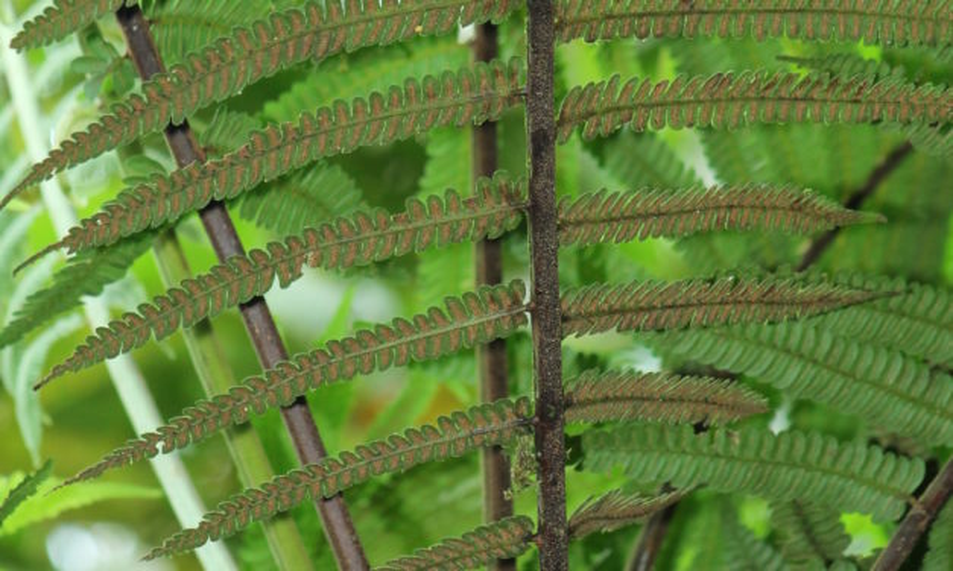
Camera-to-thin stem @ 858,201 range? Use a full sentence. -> From the viewpoint of this photo, the thin stem @ 858,201 is 495 millimeters away.
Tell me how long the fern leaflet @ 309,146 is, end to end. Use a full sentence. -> Physically, the fern leaflet @ 309,146 is about 102 millimeters in length.
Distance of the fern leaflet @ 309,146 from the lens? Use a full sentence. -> Seen from the camera, the fern leaflet @ 309,146 lies at a depth of 362 millimeters.
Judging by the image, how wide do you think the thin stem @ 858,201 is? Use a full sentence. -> To grasp the thin stem @ 858,201, the gripper must open about 4 millimeters.
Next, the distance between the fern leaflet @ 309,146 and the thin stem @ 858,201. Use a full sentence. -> A straight line from the fern leaflet @ 309,146 to the thin stem @ 858,201 would be 197 millimeters long.
